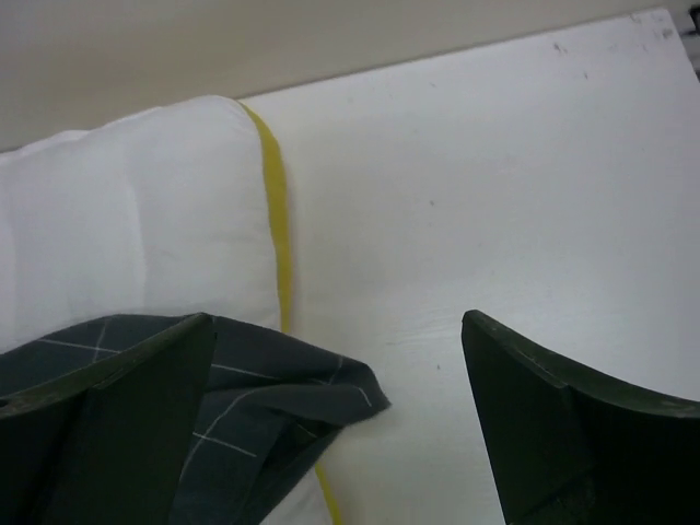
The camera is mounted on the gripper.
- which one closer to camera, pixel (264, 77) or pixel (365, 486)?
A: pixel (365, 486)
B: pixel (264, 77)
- A
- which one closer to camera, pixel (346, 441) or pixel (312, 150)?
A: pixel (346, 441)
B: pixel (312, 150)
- A
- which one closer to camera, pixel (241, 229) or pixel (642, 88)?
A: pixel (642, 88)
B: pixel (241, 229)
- B
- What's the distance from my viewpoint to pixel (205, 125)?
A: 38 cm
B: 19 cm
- A
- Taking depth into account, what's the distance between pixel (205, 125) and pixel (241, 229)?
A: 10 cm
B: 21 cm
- A
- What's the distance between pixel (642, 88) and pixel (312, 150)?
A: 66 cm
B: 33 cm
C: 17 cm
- B
